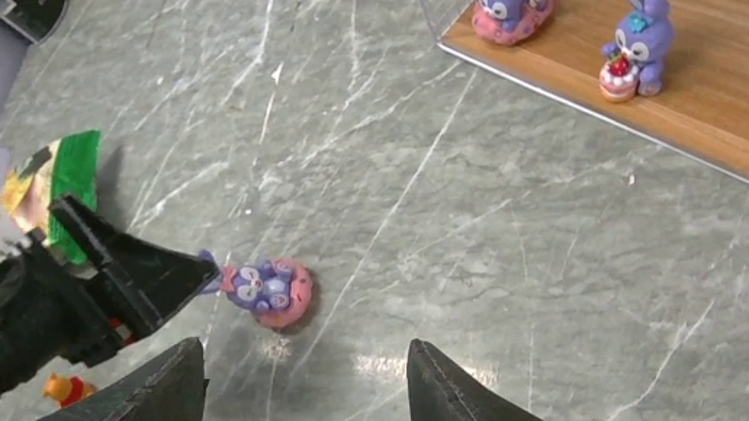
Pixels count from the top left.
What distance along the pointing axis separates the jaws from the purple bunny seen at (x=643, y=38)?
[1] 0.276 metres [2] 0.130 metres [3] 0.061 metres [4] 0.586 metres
1

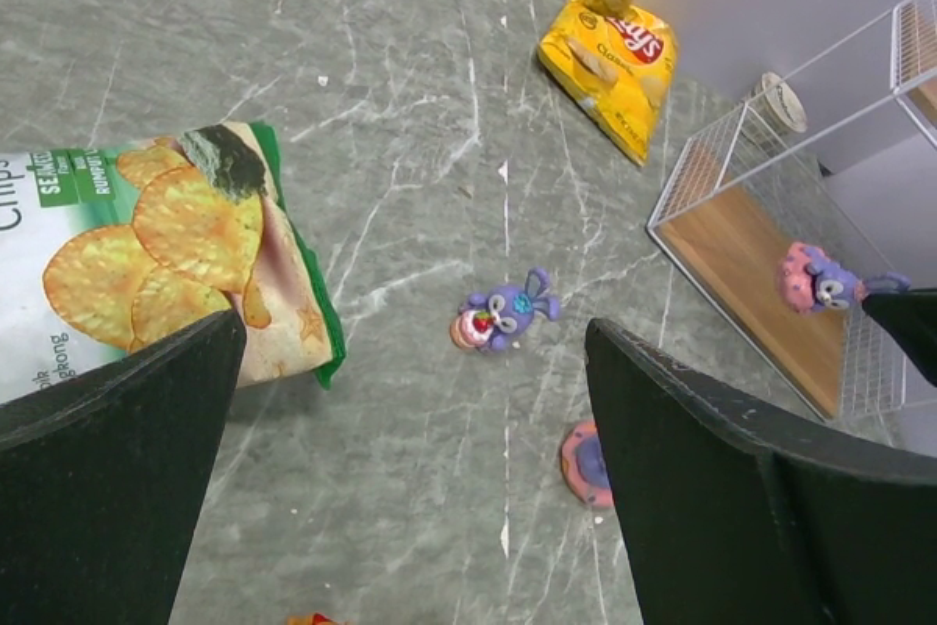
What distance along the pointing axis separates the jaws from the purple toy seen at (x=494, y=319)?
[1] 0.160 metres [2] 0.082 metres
1

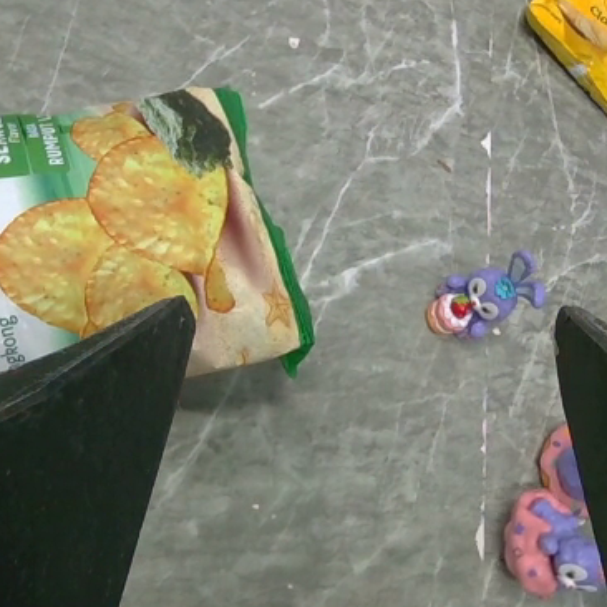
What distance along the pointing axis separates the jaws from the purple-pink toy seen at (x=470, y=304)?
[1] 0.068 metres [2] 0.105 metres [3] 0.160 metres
3

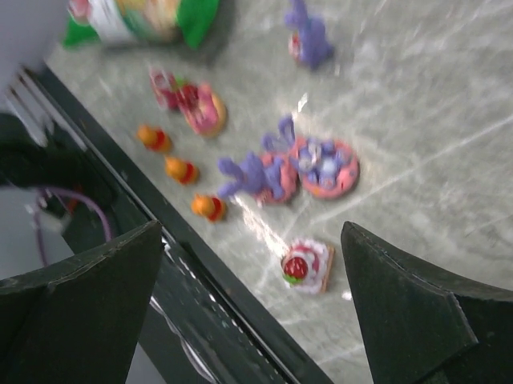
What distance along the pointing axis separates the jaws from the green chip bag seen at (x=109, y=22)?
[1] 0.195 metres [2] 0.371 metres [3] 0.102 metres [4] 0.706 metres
2

